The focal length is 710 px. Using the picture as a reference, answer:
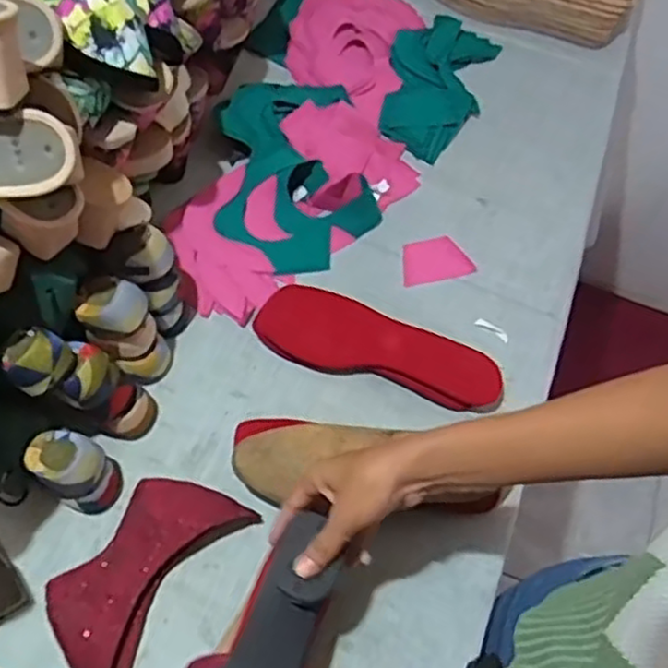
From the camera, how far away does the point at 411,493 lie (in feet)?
1.596

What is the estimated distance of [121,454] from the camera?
2.215 ft

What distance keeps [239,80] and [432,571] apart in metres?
0.629

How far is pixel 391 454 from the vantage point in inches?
18.92

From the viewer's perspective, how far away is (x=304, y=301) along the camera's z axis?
715 mm

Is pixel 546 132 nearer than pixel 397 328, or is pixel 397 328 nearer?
pixel 397 328

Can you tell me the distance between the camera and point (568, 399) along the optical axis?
449mm

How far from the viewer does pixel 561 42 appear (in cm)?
94.0

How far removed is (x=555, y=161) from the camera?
32.44 inches

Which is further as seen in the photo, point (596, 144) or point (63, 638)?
point (596, 144)

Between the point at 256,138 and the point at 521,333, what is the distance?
0.370 m

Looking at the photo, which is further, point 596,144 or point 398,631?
point 596,144

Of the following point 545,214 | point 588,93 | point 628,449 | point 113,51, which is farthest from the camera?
point 588,93

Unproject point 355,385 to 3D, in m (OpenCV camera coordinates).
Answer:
(0.022, 0.051, 0.711)

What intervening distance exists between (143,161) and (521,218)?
0.417 metres

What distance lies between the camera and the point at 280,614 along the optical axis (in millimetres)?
515

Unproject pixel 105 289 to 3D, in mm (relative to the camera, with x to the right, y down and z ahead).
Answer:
(-208, -41, 643)

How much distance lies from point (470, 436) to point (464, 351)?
247mm

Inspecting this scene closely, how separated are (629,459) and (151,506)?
0.405m

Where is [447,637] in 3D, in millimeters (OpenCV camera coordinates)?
(98, 262, 613)

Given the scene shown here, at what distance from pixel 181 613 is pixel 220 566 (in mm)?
49

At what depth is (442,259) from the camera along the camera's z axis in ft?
2.569

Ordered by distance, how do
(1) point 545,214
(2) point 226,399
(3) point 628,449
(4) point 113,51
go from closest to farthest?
(3) point 628,449, (4) point 113,51, (2) point 226,399, (1) point 545,214
